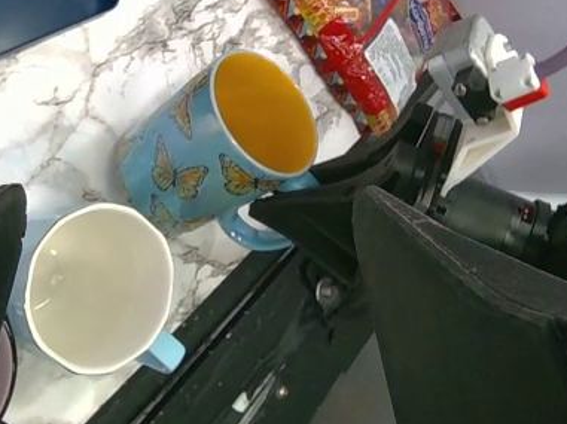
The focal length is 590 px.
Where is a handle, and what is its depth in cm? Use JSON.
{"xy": [164, 356], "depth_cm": 31.6}
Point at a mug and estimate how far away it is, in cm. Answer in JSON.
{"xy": [91, 298], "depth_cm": 32.7}
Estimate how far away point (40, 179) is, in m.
0.391
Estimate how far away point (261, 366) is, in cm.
48.9
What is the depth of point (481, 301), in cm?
8.0
